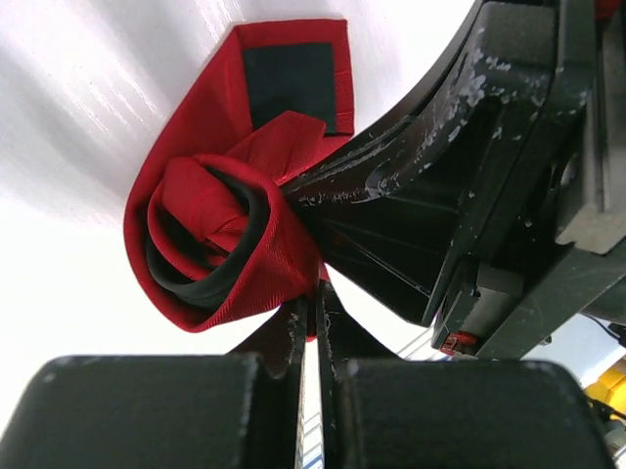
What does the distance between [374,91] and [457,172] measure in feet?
0.39

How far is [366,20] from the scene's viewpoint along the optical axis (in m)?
0.17

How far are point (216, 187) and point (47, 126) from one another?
0.218 ft

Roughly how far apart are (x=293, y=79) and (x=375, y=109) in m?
0.05

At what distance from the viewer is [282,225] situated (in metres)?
0.11

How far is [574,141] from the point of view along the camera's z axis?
61 millimetres

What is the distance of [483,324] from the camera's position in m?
0.10

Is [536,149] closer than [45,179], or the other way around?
[536,149]

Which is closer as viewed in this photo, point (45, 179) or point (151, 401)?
point (151, 401)

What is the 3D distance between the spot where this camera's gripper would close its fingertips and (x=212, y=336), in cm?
10.4

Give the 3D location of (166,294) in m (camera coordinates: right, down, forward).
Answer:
(-0.050, 0.021, 0.132)

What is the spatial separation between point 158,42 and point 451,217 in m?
0.12

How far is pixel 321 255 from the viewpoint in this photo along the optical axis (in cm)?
14.0

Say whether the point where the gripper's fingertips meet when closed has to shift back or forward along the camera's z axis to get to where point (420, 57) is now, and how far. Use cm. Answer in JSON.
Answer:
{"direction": "forward", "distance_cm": 4.2}

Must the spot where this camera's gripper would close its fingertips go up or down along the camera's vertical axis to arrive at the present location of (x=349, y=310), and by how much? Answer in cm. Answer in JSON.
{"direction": "down", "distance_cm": 3.6}

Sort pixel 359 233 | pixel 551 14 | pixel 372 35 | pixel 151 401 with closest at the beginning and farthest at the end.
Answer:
pixel 151 401, pixel 551 14, pixel 359 233, pixel 372 35

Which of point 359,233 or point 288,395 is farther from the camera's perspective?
point 359,233

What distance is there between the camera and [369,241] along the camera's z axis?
0.12 meters

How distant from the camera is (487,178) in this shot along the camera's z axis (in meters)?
0.08

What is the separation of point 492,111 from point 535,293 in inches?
1.60

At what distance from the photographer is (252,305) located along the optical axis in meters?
0.11

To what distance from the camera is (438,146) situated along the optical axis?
7.9cm

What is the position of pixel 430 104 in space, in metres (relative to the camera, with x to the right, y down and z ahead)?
(0.028, -0.030, 0.087)

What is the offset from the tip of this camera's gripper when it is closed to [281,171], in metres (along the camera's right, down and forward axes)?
(-0.011, -0.045, 0.016)

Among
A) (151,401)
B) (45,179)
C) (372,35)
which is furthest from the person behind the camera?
(372,35)

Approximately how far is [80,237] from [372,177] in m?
0.13

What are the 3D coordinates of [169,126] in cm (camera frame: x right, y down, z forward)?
(-5.5, -4.3, 14.9)
